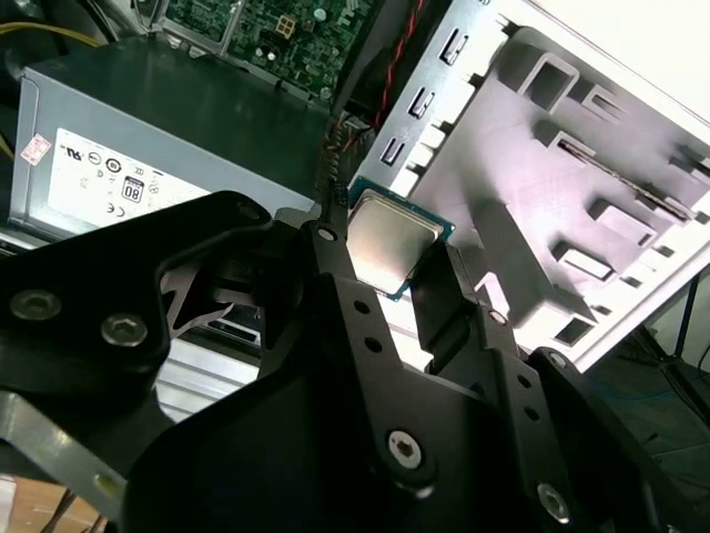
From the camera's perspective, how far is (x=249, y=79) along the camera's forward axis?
0.306 m

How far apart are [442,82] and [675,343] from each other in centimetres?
157.1

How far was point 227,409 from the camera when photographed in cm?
6.7

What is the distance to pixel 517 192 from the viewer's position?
1.207 ft

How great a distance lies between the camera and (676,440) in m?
1.980

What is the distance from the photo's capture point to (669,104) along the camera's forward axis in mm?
328

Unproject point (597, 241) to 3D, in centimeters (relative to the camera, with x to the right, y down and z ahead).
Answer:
(21.9, -1.9, 39.2)

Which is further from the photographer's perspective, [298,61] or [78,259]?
[298,61]

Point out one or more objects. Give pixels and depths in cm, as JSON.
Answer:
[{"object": "cpu", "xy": [388, 235], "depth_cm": 15.1}]

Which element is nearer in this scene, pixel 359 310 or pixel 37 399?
pixel 37 399

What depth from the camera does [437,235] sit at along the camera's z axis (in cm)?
15.0

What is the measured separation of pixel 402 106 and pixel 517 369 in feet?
0.362

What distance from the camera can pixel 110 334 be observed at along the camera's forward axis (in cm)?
6.6

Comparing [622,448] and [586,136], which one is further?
[586,136]

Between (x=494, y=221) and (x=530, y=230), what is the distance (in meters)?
0.048

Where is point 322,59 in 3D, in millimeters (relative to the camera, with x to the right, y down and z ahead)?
(-22, -140, 302)

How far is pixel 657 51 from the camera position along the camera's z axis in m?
0.307

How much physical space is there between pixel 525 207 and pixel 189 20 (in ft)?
0.960
